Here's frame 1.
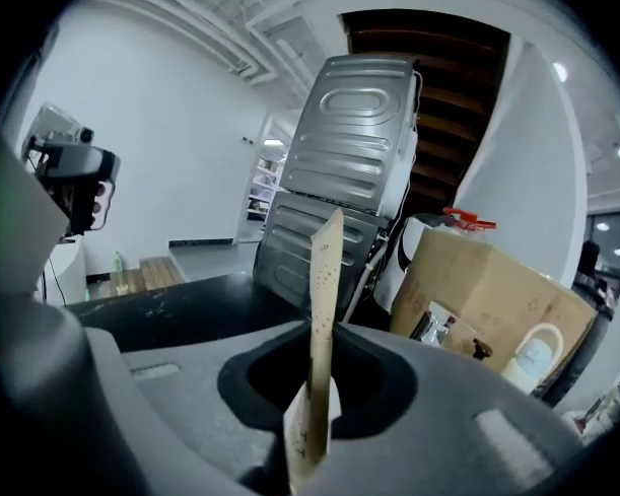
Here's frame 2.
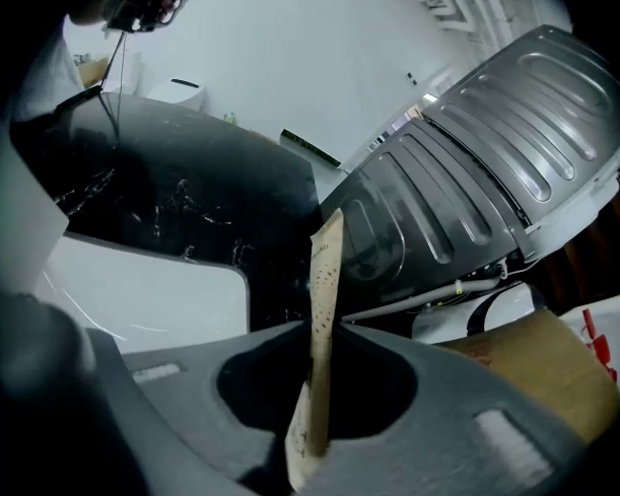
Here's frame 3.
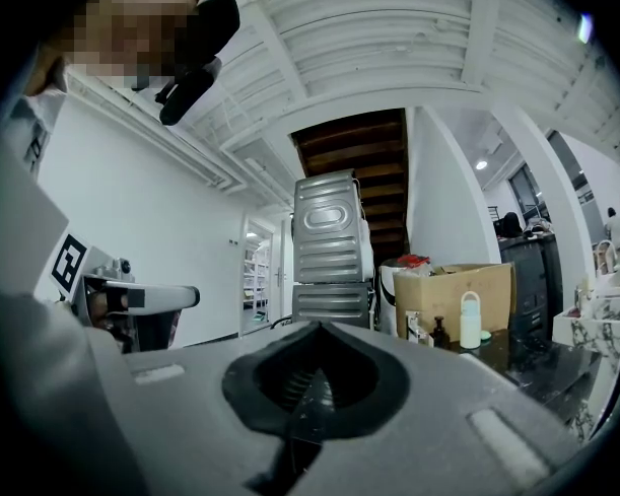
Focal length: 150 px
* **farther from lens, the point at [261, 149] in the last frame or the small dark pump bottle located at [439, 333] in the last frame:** the point at [261, 149] in the last frame
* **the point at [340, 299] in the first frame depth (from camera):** 0.61 metres
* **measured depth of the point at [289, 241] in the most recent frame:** 2.94 metres
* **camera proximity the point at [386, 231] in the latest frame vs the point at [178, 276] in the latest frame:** the point at [178, 276] in the latest frame
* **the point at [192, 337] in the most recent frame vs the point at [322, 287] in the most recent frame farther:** the point at [192, 337] in the most recent frame
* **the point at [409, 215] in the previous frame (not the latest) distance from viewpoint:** 0.37 metres
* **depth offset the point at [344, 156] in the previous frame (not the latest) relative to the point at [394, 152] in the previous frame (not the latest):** 1.51 metres
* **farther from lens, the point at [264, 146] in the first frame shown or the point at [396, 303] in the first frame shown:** the point at [264, 146] in the first frame shown
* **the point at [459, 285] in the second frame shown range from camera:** 0.26 metres
